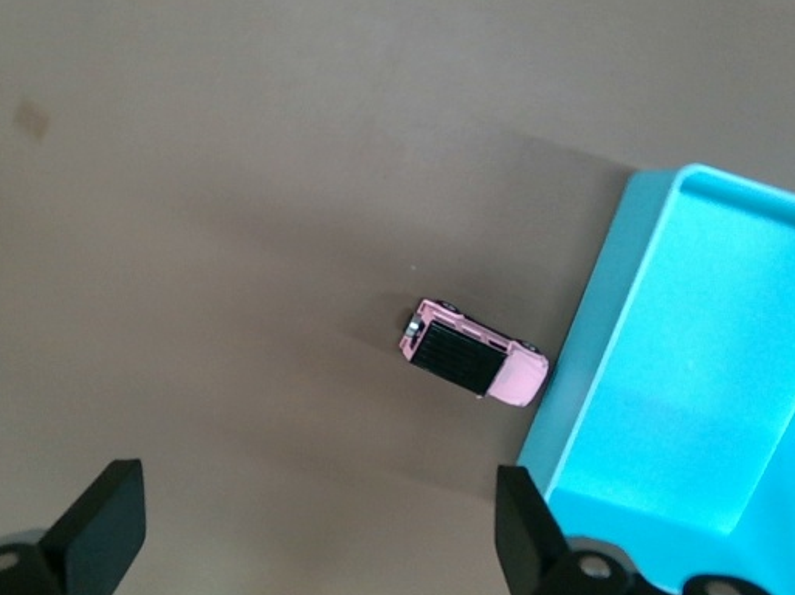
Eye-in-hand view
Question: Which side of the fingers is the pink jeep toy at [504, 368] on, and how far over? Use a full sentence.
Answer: The side offset from the fingertips to the pink jeep toy at [504, 368] works out to 0.129 meters right.

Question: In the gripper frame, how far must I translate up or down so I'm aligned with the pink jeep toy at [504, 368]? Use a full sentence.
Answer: The up/down offset of the pink jeep toy at [504, 368] from the tool axis, in the end effector's frame, is 0.066 meters down.

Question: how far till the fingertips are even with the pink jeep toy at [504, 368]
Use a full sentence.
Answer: Counting only the direction the gripper points, the pink jeep toy at [504, 368] is ahead of the jaw tips by 0.324 meters.

